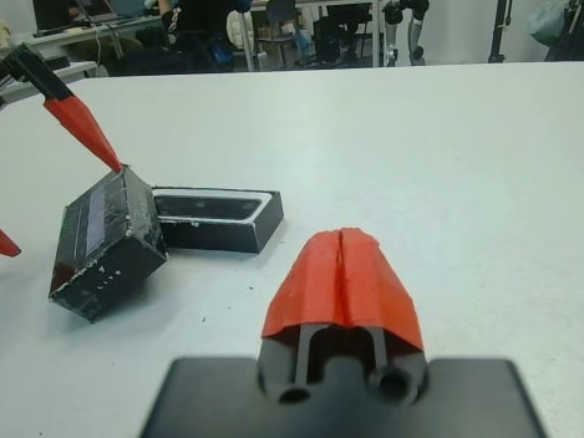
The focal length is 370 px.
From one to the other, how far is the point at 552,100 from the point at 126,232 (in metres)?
0.472

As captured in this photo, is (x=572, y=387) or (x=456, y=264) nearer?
(x=572, y=387)

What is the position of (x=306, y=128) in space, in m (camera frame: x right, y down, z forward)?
(0.018, -0.102, 0.447)

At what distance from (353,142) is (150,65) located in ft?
9.178

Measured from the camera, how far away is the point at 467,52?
3186mm

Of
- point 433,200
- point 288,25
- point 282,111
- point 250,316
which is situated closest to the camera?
point 250,316

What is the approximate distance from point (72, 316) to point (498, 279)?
9.34 inches

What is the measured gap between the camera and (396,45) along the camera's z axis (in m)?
3.020

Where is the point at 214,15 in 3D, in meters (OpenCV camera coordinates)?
(-0.504, -1.355, 2.801)

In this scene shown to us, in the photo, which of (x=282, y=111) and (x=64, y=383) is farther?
(x=282, y=111)

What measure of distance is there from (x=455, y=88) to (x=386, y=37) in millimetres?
2836

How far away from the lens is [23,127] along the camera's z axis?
608 millimetres

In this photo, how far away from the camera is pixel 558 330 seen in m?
0.154

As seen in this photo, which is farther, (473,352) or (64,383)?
(64,383)

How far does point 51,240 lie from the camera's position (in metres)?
0.298

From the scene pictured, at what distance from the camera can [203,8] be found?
9.051 ft

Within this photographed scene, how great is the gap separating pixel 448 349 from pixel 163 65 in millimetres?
2997

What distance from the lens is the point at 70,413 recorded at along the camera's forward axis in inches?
6.34

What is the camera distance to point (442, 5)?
10.321ft

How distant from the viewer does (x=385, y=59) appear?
309.6cm

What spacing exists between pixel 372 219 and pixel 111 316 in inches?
6.78

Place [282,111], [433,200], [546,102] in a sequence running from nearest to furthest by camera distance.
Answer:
[433,200]
[546,102]
[282,111]

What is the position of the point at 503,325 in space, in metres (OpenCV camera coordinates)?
(0.101, 0.050, 0.163)
